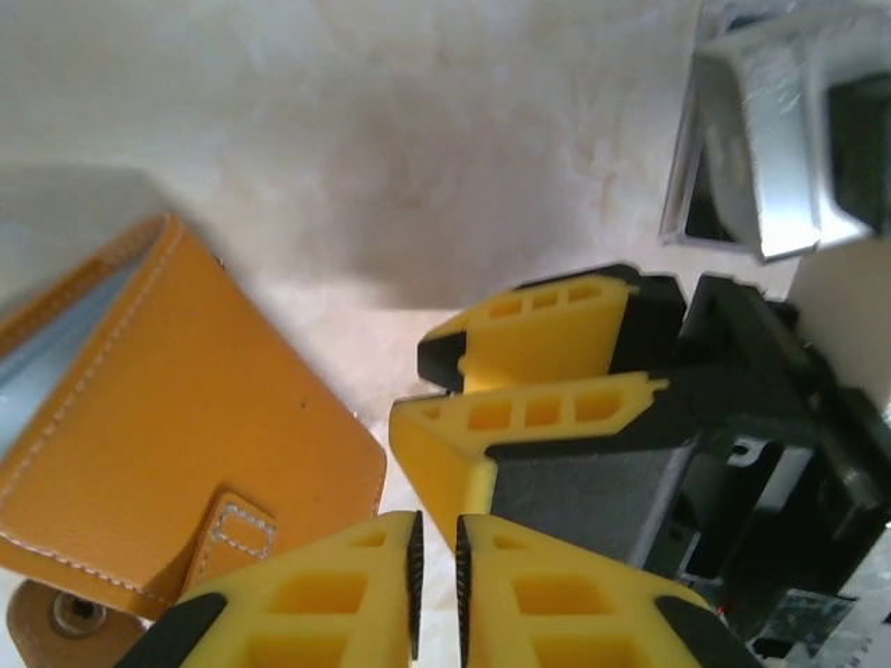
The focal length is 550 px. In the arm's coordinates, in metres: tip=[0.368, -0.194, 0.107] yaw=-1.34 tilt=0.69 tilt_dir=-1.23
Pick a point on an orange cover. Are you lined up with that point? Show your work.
Orange cover: at (184, 434)
Spot straight below the gripper: (275, 393)
Gap right in the image ≈ -0.027 m
Gap up in the image ≈ 0.005 m, after correcting for the viewing angle (in raw pixels, the point is below the landing spot)
Image right, in the arm's axes = (cos(yaw), sin(yaw)) = (cos(-1.34), sin(-1.34)) = (0.229, -0.973)
Image up, in the arm's axes = (-sin(yaw), cos(yaw)) = (0.973, 0.229)
Move = gap right × image right + gap up × image up = -0.027 × (0.229, -0.973) + 0.005 × (0.973, 0.229) = (-0.001, 0.027) m
Goal = tip + move = (0.368, -0.194) + (-0.001, 0.027) = (0.367, -0.167) m
Distance to move = √((-0.001)² + 0.027²) = 0.027 m
Lined up (within 0.02 m)? 0.027 ≥ 0.02, so no
